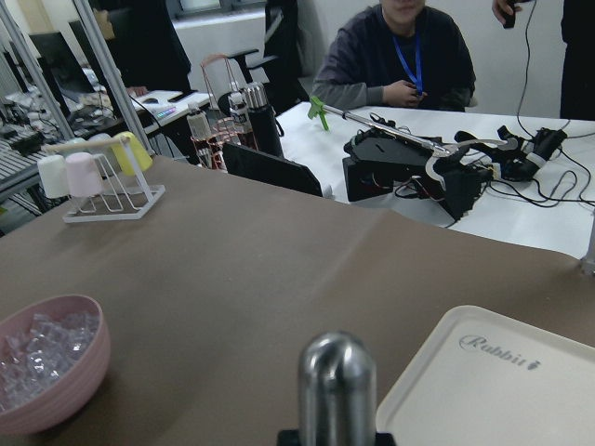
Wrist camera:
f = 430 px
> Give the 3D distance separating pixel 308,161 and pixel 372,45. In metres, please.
0.57
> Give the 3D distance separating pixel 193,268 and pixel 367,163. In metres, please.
0.44
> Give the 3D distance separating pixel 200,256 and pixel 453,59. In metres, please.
1.30
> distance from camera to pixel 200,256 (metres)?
0.81
